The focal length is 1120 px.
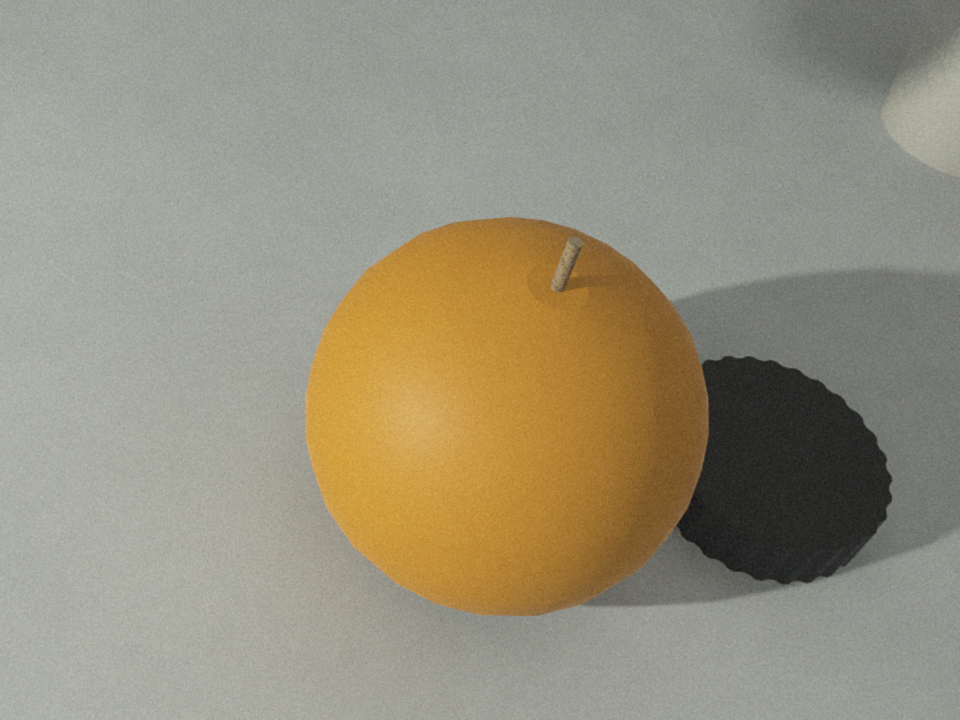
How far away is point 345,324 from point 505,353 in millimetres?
32

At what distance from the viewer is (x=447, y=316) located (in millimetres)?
179

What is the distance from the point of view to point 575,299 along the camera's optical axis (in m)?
0.183

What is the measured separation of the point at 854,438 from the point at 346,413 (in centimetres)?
13.1

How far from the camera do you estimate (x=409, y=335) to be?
0.179 metres

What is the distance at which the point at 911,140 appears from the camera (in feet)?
1.199

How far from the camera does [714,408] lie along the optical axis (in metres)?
0.252

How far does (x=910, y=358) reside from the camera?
300mm

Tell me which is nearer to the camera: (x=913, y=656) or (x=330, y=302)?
(x=913, y=656)

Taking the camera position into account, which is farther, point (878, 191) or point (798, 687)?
point (878, 191)

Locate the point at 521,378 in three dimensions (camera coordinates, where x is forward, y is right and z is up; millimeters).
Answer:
(174, 6, -3)

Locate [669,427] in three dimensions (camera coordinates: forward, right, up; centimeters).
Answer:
(18.3, 3.1, -1.1)

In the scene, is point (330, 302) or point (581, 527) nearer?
point (581, 527)

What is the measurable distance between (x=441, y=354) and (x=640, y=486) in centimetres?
3.9

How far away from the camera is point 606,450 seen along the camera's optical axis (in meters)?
0.176

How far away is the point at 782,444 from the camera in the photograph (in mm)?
250

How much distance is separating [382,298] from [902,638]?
0.449ft
